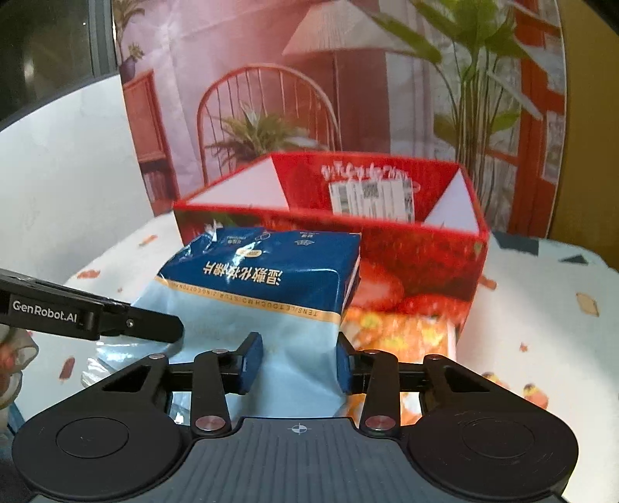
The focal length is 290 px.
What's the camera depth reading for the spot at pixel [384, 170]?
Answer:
0.390 meters.
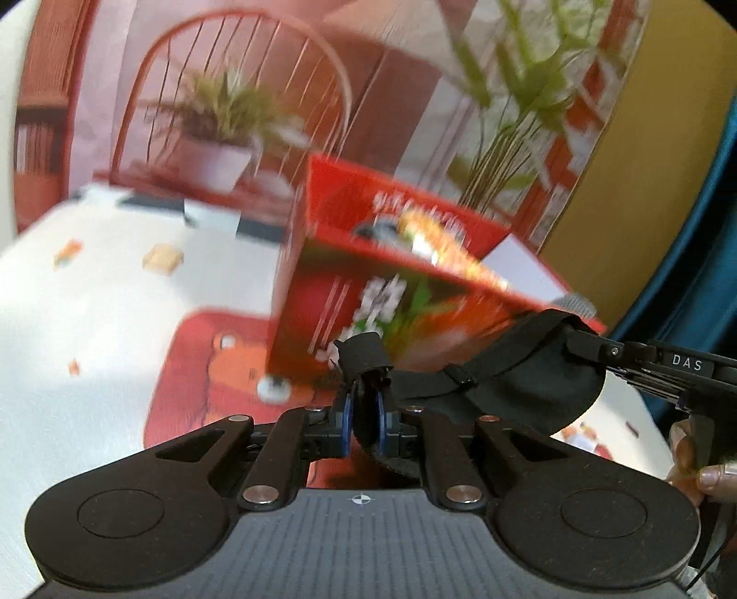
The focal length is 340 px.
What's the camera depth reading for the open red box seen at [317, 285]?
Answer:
0.223 meters.
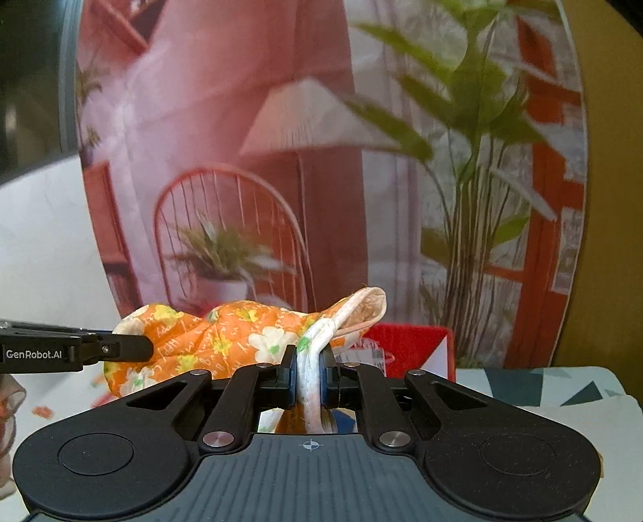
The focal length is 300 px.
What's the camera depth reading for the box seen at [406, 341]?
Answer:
0.316 meters.
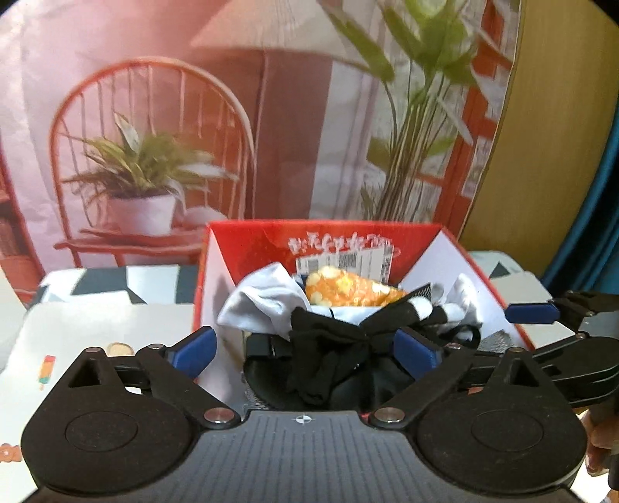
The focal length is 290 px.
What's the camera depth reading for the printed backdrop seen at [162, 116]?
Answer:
0.387 meters.
